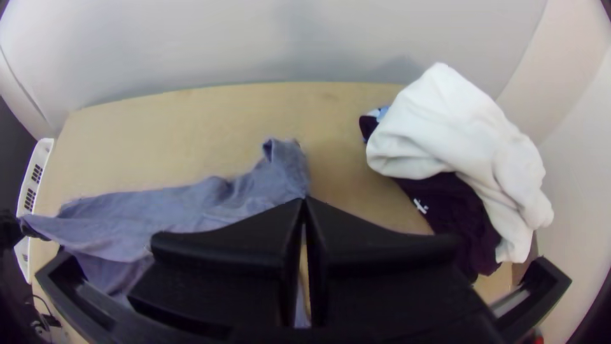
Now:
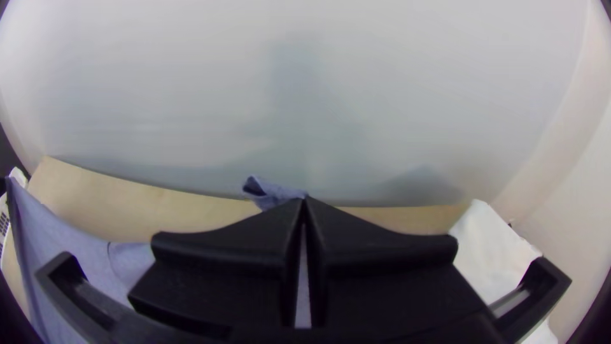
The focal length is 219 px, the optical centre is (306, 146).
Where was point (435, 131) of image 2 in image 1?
[405, 23]
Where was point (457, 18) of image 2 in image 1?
out of view
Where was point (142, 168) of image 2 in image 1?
[171, 82]
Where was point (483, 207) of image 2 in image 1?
[444, 67]
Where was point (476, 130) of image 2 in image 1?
[445, 27]
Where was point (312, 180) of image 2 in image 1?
[311, 67]
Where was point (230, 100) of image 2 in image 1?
[244, 7]
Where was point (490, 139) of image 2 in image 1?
[463, 38]
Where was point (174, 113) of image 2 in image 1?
[201, 25]
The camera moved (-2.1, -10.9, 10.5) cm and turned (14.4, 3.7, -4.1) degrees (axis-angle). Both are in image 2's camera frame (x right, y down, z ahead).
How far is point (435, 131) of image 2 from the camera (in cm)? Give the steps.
In image 1: (405, 23)
Lens distortion: too large to triangulate
Estimated depth ≈ 30.7 cm
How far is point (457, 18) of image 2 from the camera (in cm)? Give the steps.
In image 1: out of view, so can't triangulate
Estimated depth ≈ 18.2 cm
